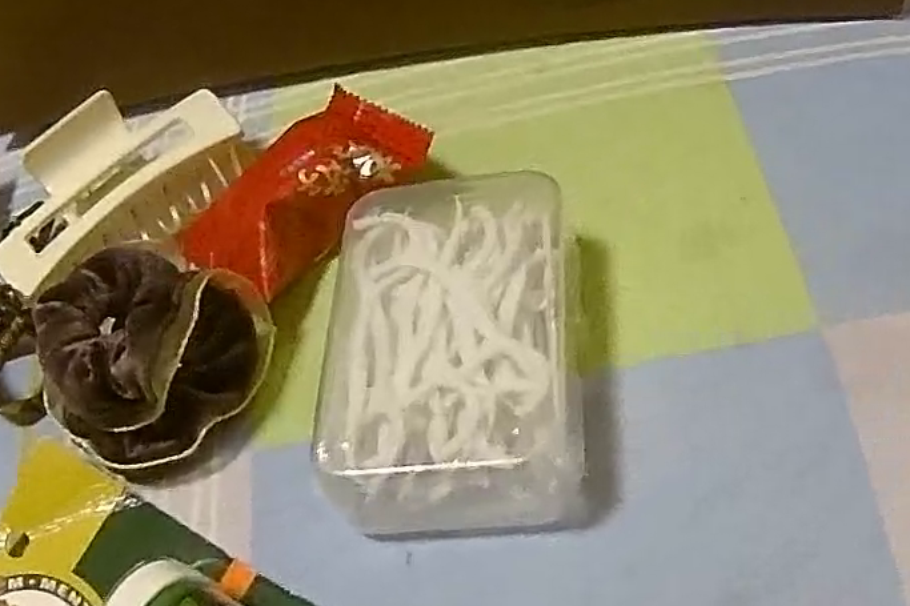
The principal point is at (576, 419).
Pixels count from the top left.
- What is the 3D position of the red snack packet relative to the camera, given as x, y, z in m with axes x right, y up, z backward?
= (-0.083, 0.058, -0.260)
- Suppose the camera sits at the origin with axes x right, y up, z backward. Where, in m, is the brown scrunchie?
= (-0.105, 0.019, -0.228)
